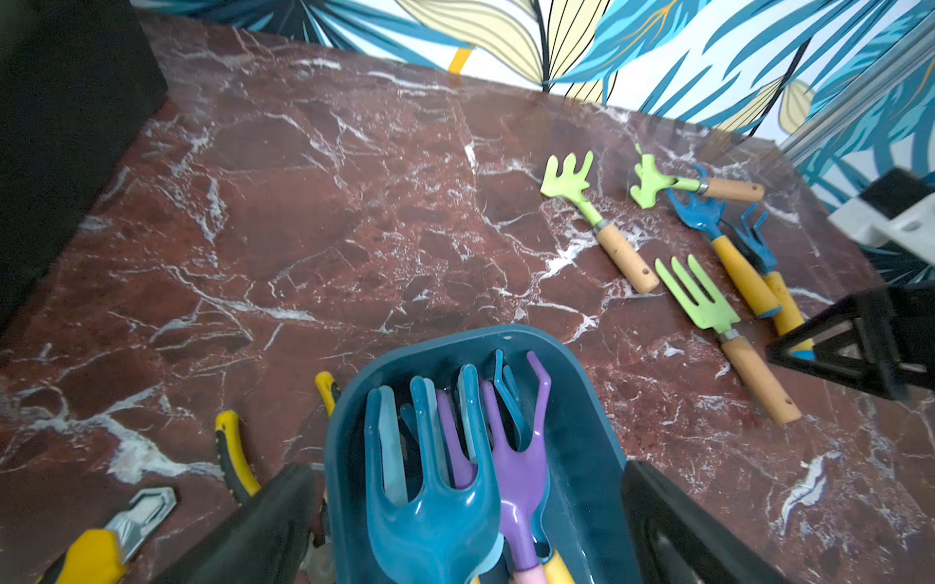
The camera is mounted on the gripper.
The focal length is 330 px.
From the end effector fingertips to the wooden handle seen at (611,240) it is 13 inches.
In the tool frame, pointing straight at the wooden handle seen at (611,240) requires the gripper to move down.
